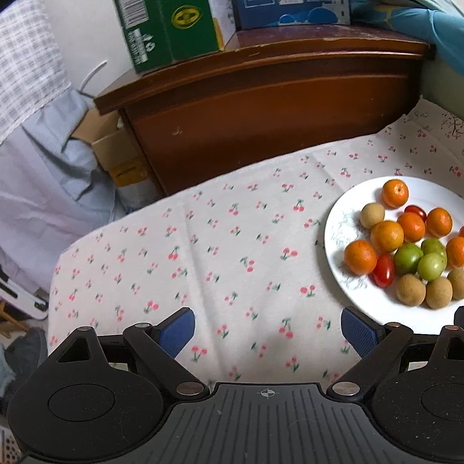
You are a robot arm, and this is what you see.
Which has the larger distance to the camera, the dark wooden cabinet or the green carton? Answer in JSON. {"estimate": "dark wooden cabinet"}
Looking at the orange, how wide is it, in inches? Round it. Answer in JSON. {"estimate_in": 1}
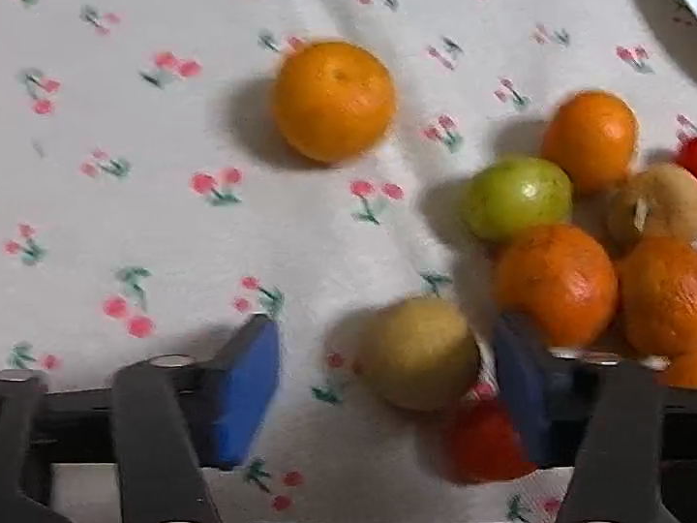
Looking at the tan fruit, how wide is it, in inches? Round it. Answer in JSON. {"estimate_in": 1}
